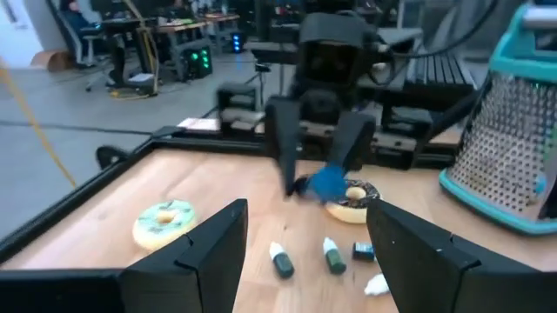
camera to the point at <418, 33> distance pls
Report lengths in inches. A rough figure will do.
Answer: Roughly 41 inches
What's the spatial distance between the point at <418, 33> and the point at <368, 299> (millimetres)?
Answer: Roughly 1059 millimetres
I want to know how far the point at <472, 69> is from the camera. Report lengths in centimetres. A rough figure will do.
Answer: Roughly 71 centimetres
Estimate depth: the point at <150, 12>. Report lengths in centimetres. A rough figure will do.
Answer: Roughly 388 centimetres
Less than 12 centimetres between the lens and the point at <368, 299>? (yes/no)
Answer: No
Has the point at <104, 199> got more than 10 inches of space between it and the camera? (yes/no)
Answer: Yes
